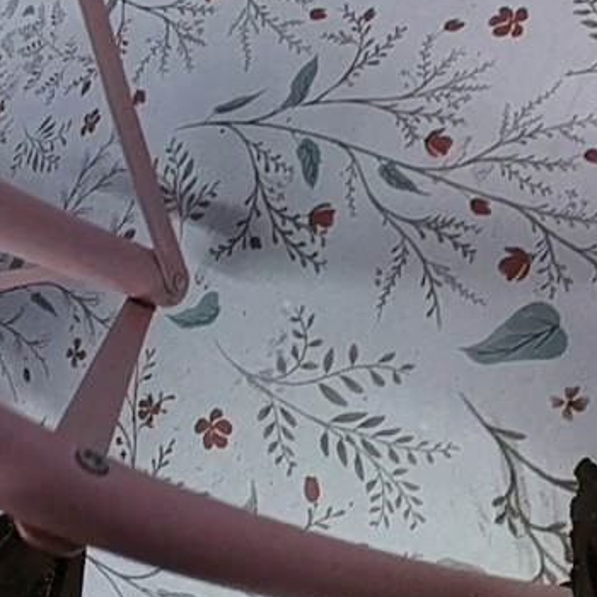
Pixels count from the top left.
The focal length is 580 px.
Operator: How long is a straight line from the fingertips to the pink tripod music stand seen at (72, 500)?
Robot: 4.8 centimeters
